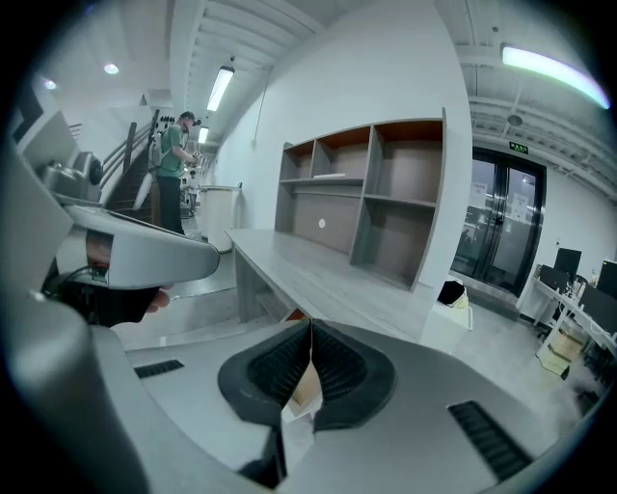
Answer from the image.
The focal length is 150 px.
Checking pixel (349, 267) against pixel (413, 321), the farther from the camera turns out to be pixel (349, 267).
In this image, the depth of pixel (343, 189) is roughly 68.5 centimeters.
Weighing pixel (228, 173) against pixel (377, 236) for camera distance, the nearer is pixel (377, 236).
Taking depth into account, pixel (377, 236) and pixel (413, 321) are 39.7 centimeters apart.
